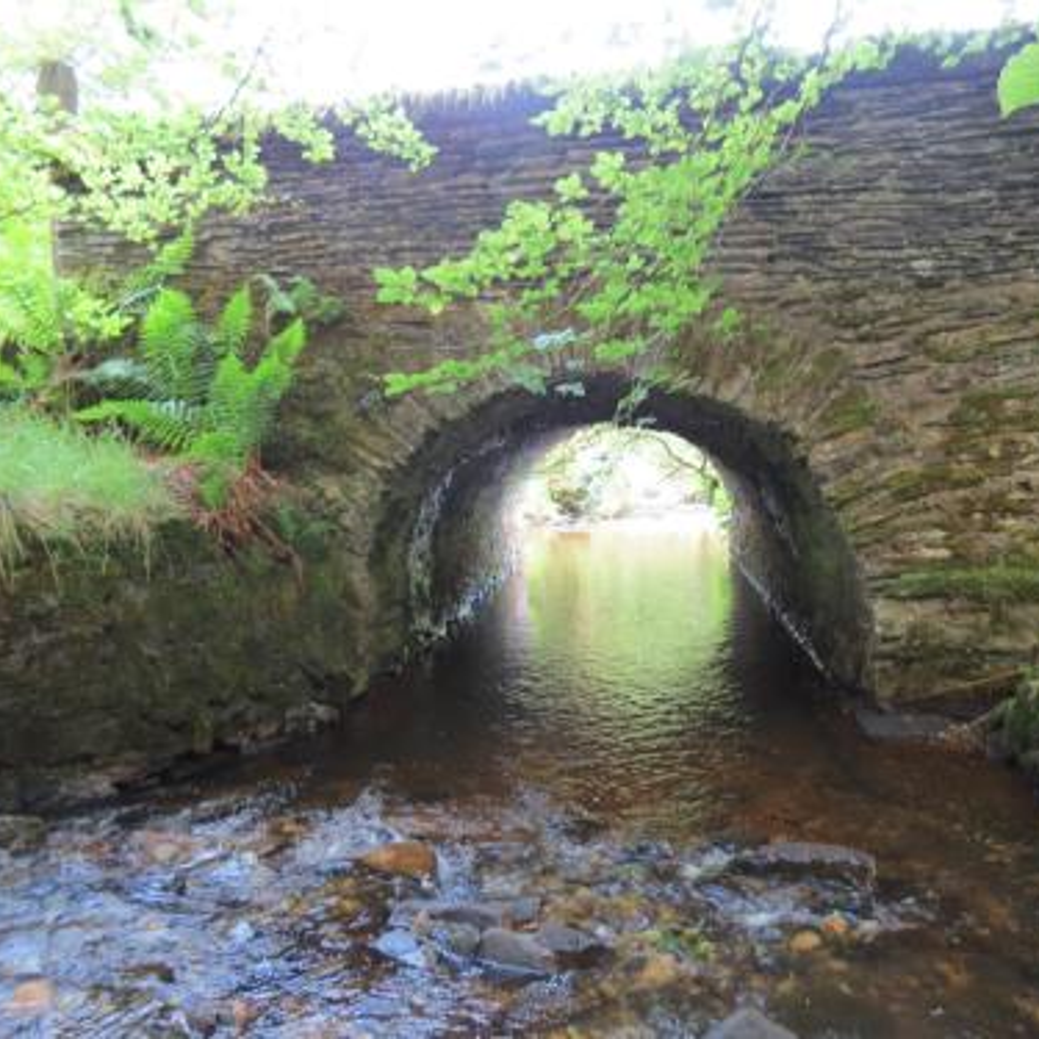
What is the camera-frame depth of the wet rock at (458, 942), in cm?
326.8
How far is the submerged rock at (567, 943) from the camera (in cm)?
324.8
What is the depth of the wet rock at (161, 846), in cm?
406.8
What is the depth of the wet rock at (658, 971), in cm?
309.0
